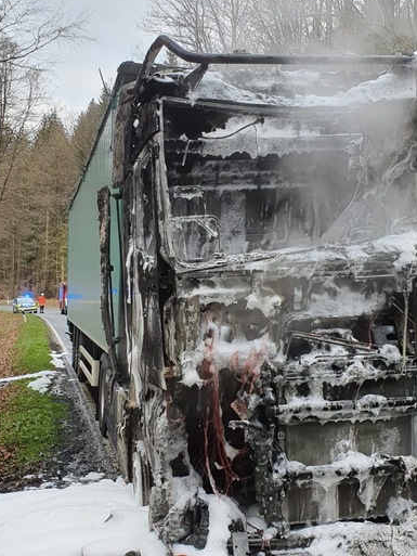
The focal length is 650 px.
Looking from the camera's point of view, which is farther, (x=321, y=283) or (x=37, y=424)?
(x=37, y=424)

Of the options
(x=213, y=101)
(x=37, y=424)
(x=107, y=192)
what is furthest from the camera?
(x=37, y=424)

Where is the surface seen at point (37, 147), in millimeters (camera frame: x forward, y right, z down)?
(44111, -11463, -8698)

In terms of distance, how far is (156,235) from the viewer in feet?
13.5

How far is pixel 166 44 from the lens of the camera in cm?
400

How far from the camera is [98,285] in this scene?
734 cm

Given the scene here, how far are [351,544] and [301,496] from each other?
1.27 feet

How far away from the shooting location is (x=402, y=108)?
4.72 meters

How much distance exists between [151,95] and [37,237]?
5440 cm

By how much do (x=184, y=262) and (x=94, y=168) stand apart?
4240mm

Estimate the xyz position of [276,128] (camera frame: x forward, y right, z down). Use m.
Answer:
(5.03, 0.53, -1.15)

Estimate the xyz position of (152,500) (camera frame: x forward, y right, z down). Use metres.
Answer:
(3.98, -0.35, 1.37)

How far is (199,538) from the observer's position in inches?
152

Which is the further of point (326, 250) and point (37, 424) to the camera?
point (37, 424)

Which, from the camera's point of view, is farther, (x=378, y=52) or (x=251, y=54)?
(x=378, y=52)

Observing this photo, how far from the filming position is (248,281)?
3.79 m

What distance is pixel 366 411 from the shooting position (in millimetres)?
3883

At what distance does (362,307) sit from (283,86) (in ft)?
5.95

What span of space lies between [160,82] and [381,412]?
102 inches

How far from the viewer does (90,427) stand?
8.56 meters

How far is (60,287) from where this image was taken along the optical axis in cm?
4674

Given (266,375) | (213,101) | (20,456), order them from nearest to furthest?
(266,375) < (213,101) < (20,456)

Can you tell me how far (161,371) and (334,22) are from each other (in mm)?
13779
